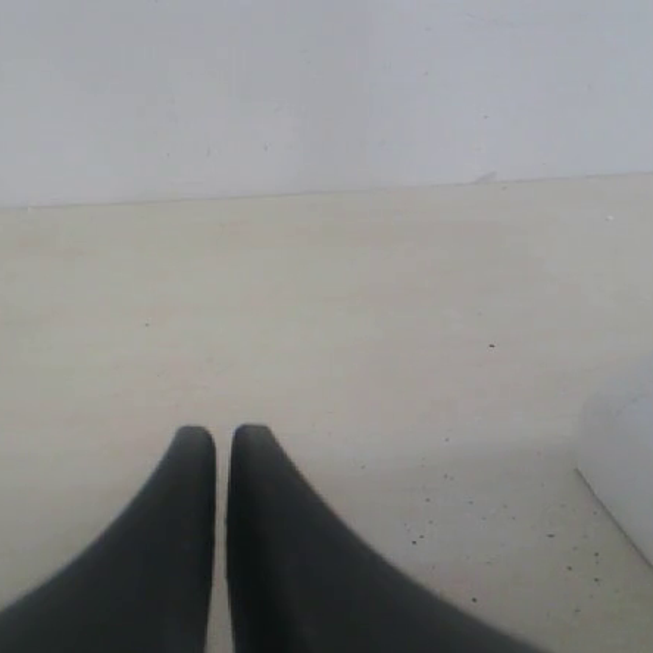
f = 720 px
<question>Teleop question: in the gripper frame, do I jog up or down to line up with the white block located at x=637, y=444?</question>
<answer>down</answer>
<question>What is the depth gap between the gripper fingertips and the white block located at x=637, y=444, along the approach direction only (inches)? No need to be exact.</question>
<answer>7 inches</answer>
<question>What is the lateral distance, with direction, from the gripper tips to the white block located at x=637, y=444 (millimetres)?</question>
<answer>right by 171 millimetres</answer>
